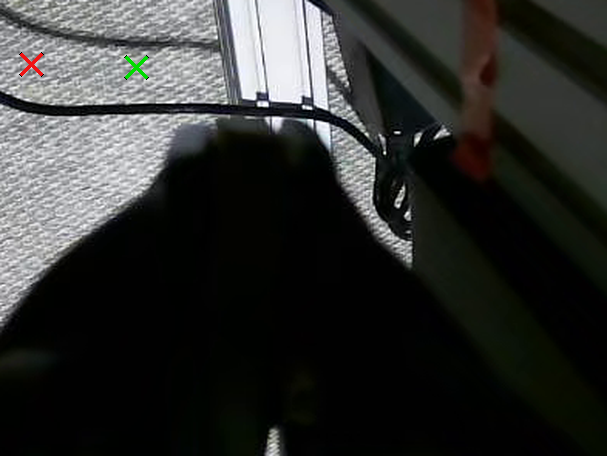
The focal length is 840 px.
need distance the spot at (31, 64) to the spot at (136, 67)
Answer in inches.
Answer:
3.1 inches
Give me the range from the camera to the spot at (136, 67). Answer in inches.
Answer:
25.0 inches
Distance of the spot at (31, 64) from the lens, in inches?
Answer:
24.0 inches
